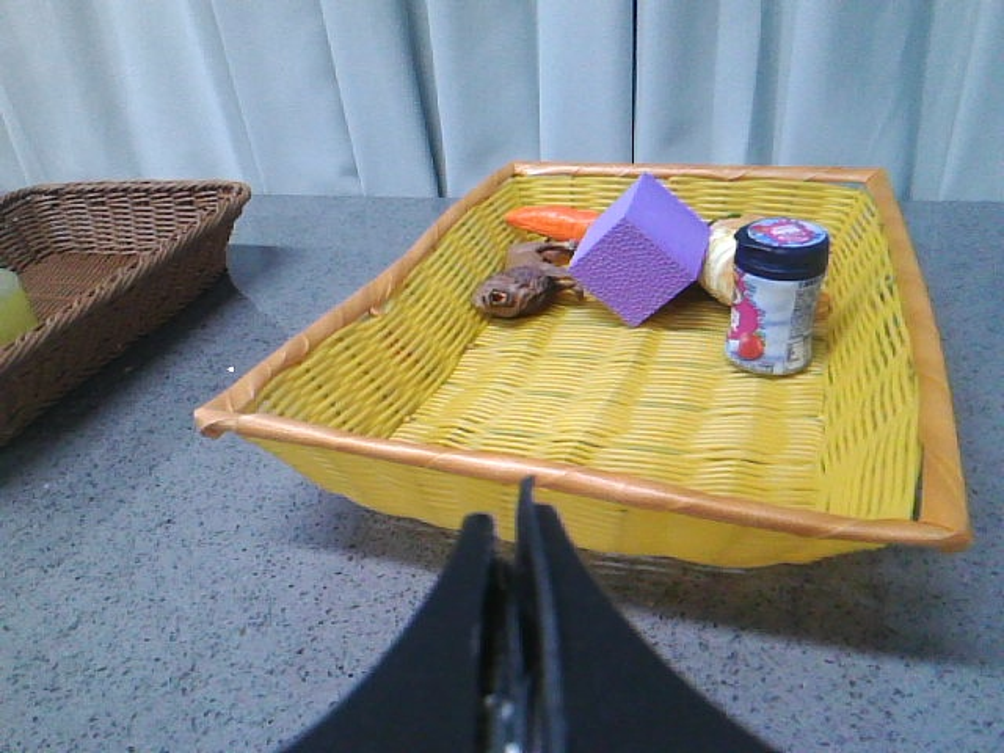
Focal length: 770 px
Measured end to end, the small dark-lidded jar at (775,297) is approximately 8.8 centimeters.
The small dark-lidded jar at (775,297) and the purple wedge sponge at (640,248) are 8.6 centimeters apart.
